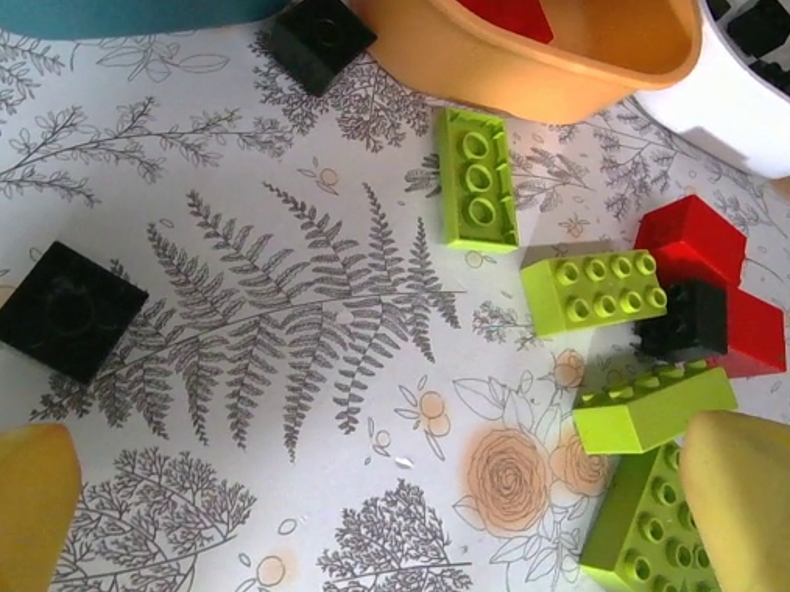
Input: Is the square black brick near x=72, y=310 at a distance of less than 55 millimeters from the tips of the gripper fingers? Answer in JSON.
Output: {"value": false}
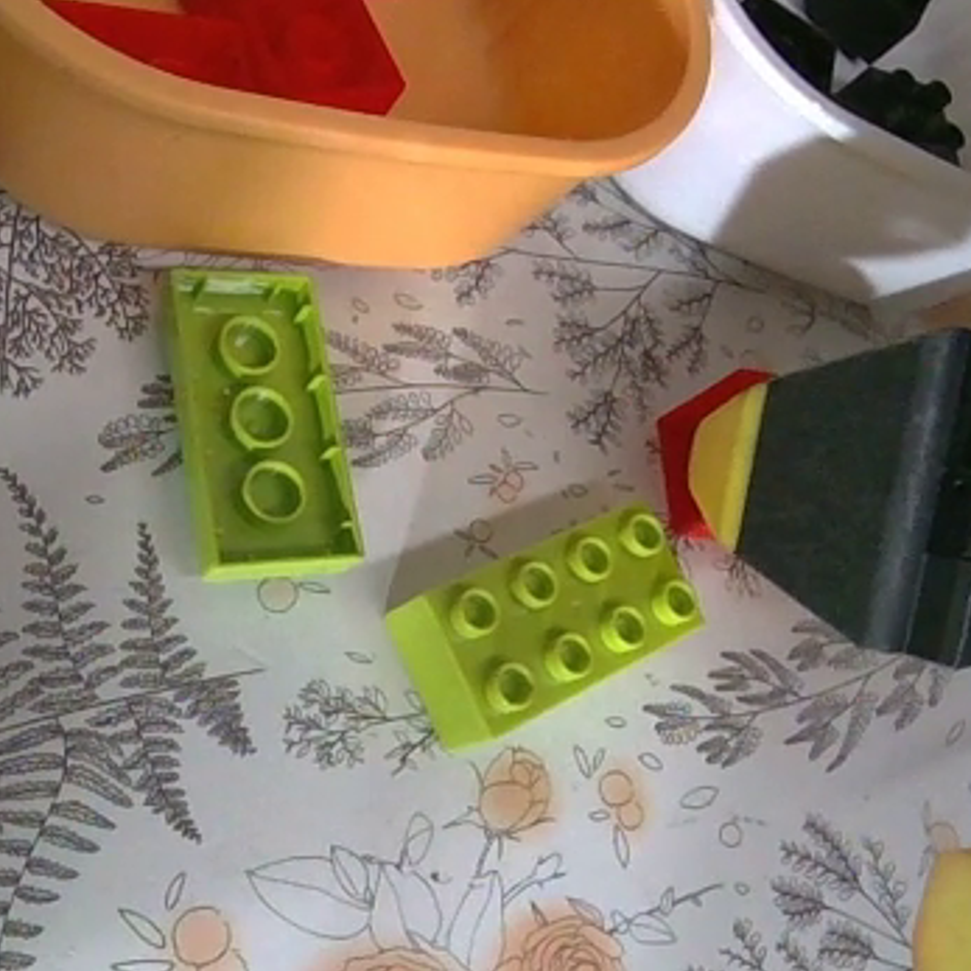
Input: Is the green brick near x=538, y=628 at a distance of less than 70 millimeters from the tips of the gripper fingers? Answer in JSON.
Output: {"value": false}
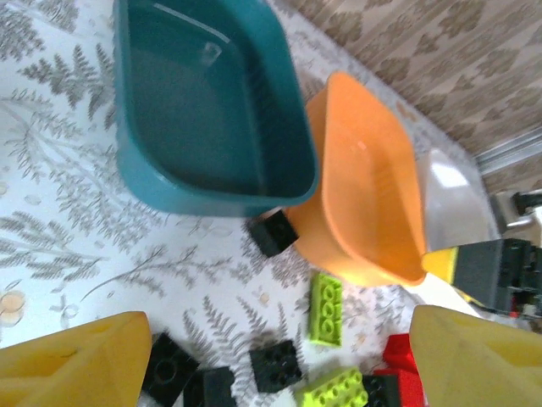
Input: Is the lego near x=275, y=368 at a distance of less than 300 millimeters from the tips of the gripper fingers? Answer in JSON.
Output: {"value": true}
